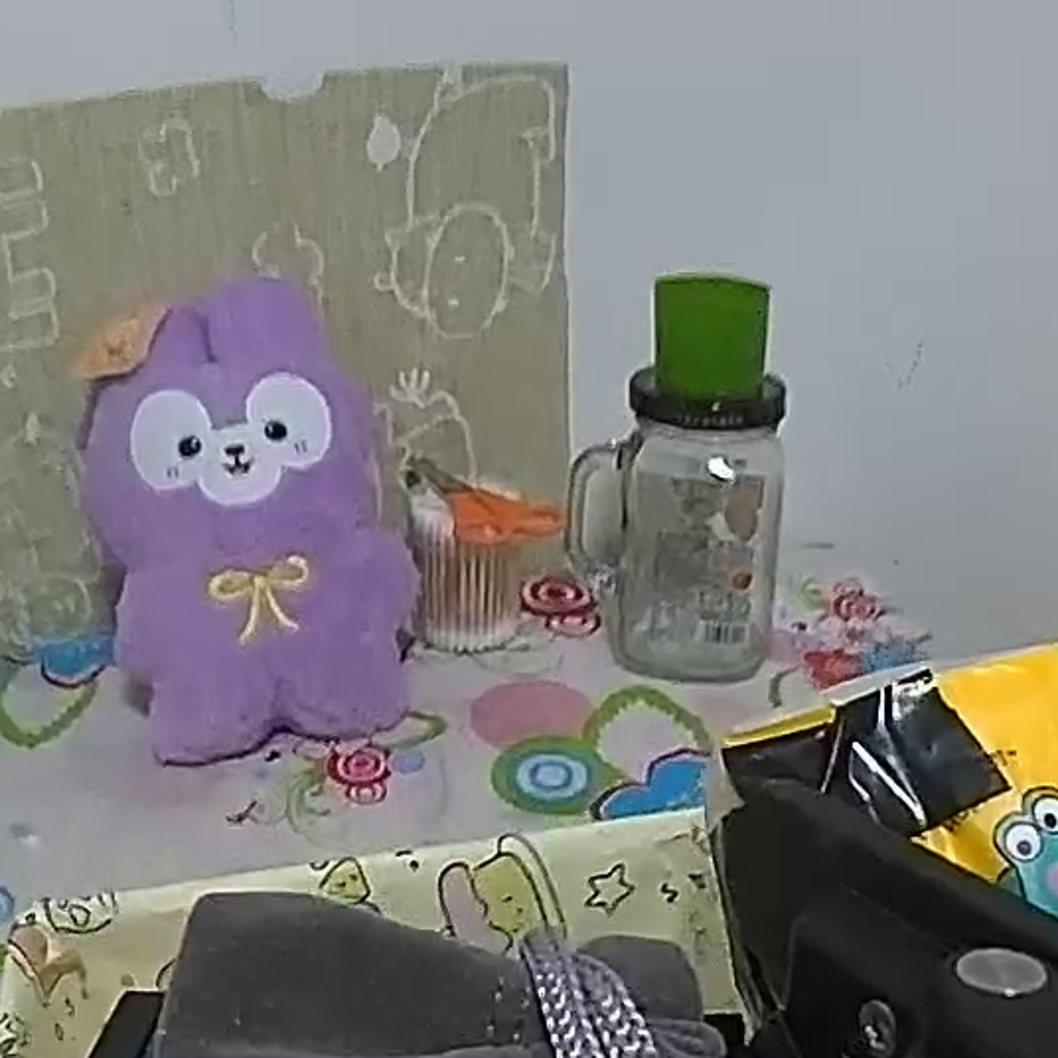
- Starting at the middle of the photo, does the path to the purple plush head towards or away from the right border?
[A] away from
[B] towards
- [A] away from
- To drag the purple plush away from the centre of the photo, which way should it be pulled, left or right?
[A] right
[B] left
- [B] left
